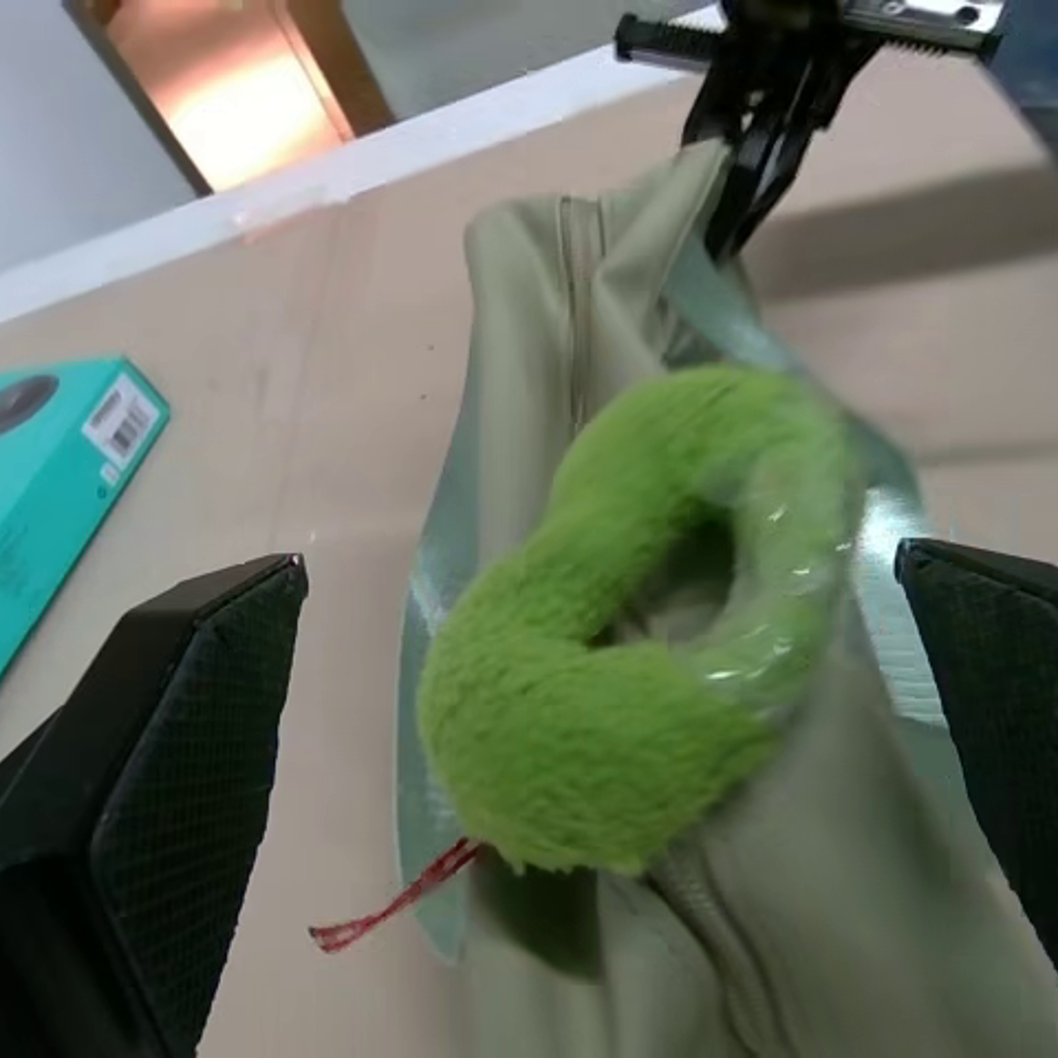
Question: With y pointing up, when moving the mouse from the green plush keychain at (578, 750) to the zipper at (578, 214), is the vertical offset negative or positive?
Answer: Positive.

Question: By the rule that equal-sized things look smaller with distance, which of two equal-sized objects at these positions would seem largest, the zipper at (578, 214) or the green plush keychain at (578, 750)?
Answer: The green plush keychain.

